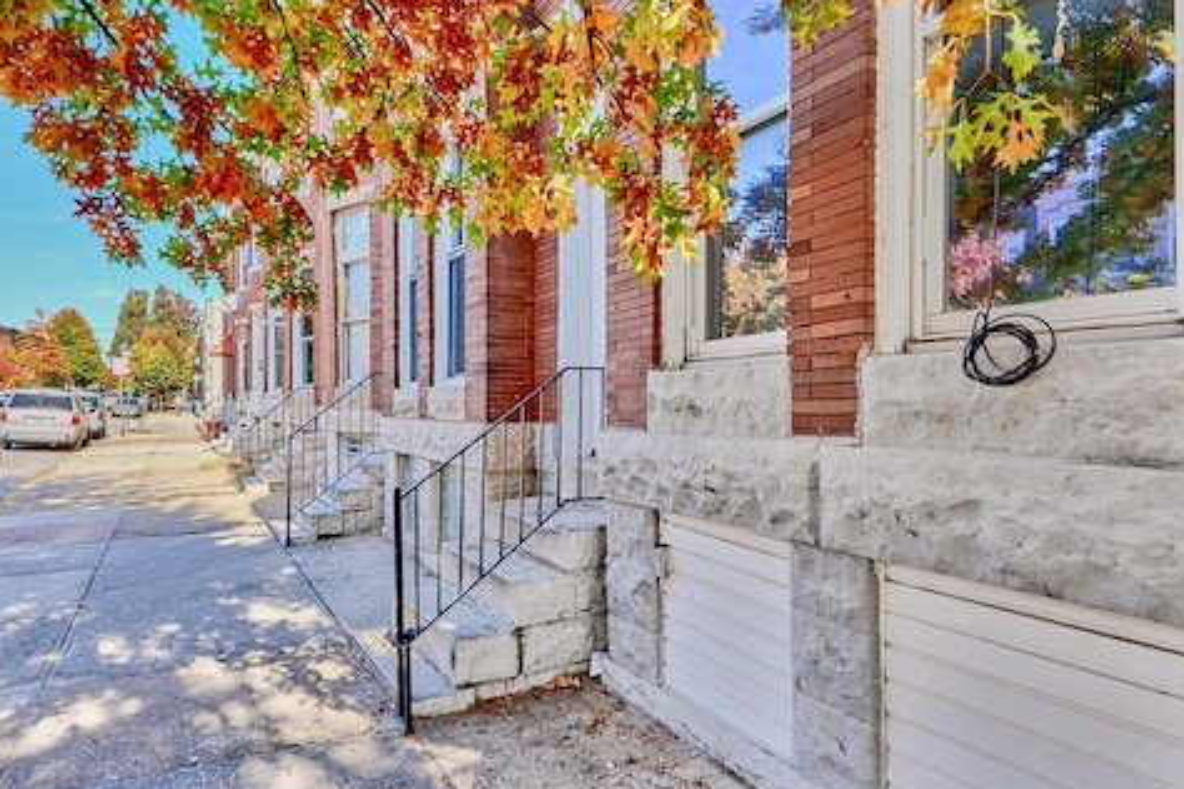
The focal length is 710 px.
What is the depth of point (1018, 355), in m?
2.482
